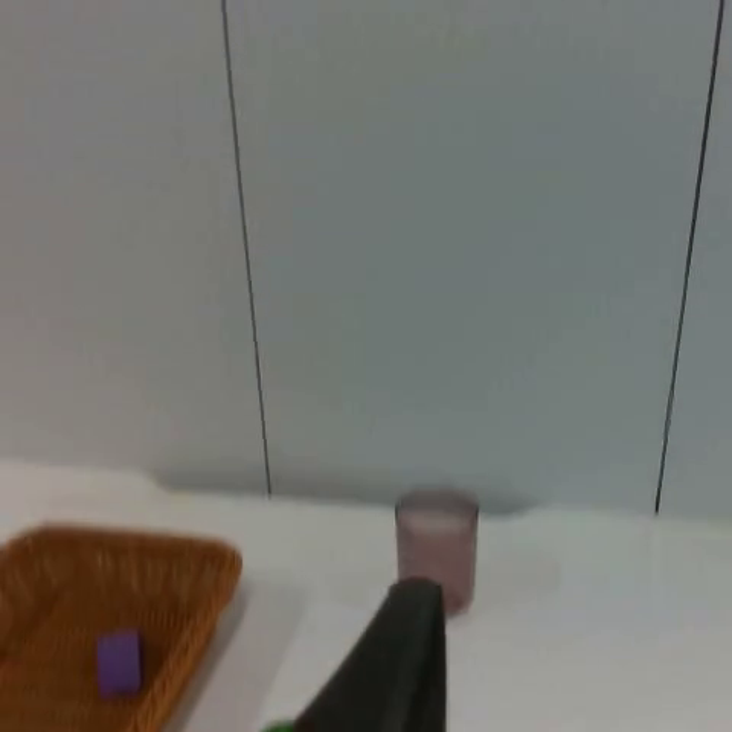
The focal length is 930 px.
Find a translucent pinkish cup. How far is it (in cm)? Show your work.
Position in the image: (435, 517)
Edges: (398, 552), (475, 552)
Apparent size = 475 - 398 = 77 px
Actual size: about 6.2 cm
Distance = focal length * actual size / apparent size = 930 * 6.2 / 77 = 74.9 cm
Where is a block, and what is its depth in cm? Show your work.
Position in the image: (119, 654)
Edges: (119, 632), (119, 694)
Apparent size = 694 - 632 = 62 px
Actual size: about 4.5 cm
Distance = focal length * actual size / apparent size = 930 * 4.5 / 62 = 67.5 cm
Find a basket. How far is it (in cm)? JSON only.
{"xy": [77, 583], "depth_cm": 77.5}
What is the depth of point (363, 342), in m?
0.889
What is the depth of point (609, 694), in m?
0.712
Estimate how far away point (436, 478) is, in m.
0.955
